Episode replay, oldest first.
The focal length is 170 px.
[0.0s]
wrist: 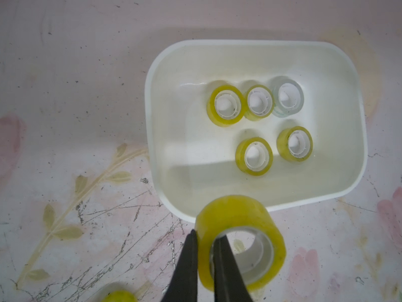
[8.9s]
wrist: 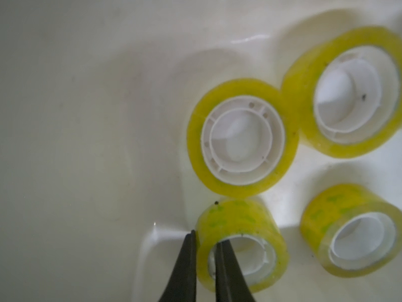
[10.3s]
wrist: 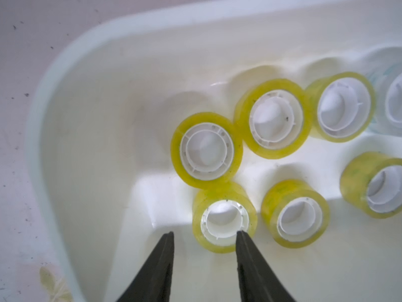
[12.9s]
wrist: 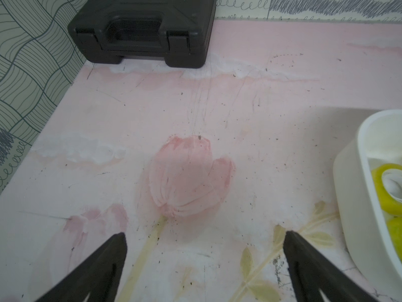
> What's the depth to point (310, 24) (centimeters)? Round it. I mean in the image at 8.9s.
7cm
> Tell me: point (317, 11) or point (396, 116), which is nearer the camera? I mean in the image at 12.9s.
point (396, 116)
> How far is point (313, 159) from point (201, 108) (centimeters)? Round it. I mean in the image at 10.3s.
10cm
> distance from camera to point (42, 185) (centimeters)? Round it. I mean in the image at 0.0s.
20cm
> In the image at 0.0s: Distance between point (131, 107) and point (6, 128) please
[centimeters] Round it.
13cm
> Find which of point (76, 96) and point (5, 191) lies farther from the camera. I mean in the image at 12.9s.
point (76, 96)
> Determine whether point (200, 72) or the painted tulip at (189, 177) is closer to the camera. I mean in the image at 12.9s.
the painted tulip at (189, 177)
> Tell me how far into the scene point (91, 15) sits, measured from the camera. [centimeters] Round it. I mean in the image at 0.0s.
21cm
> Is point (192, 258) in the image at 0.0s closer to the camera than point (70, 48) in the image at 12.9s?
yep
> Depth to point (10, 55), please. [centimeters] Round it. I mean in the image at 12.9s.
27cm
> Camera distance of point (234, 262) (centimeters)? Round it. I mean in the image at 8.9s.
7cm
